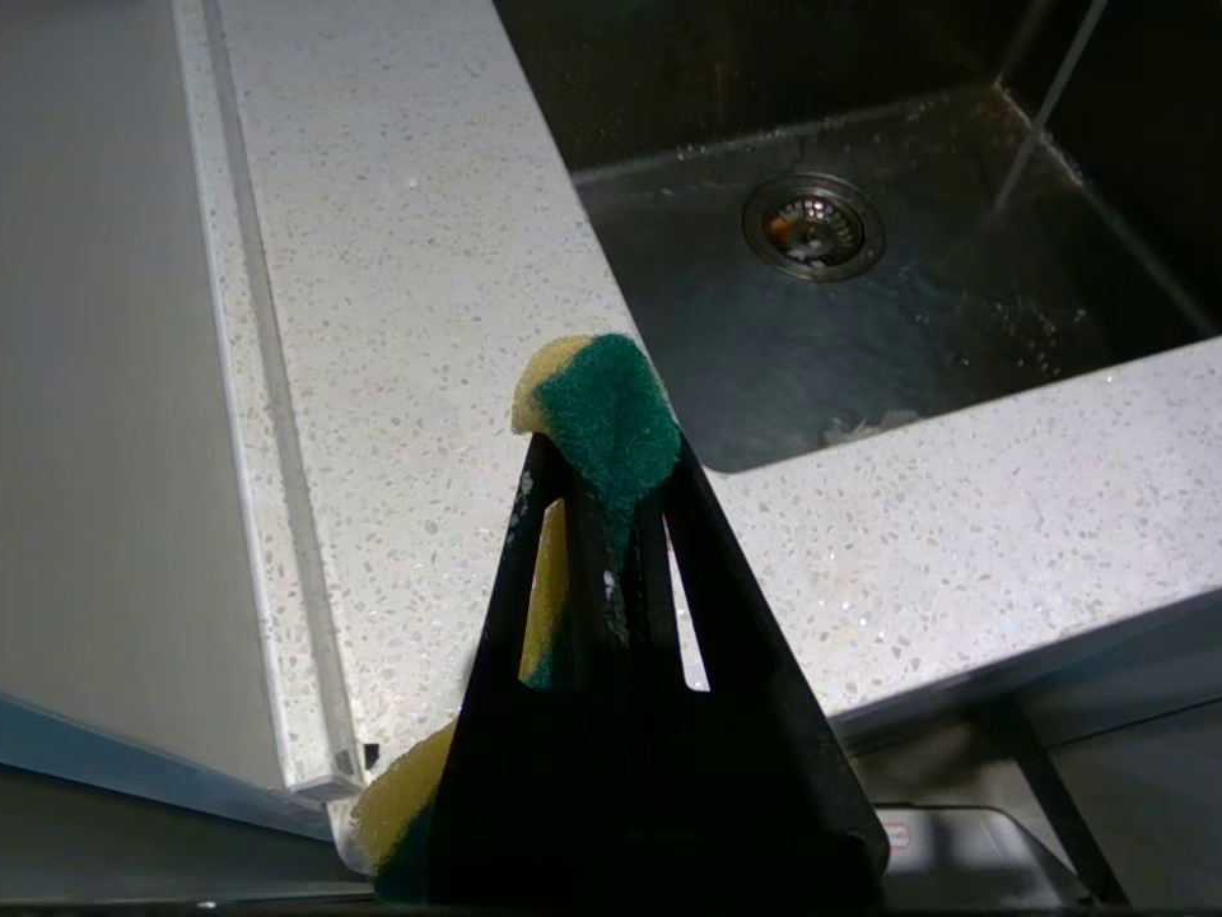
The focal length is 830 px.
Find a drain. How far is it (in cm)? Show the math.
Location: (812, 224)
Endpoints: (744, 227), (882, 227)
Size in pixels = 882 - 744 = 138 px
True size ≈ 12.0 cm
Depth = focal length · true size / size in pixels = 830 · 12.0 / 138 = 72.2 cm
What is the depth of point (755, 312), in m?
0.67
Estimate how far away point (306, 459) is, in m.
0.35
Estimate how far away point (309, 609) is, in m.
0.29
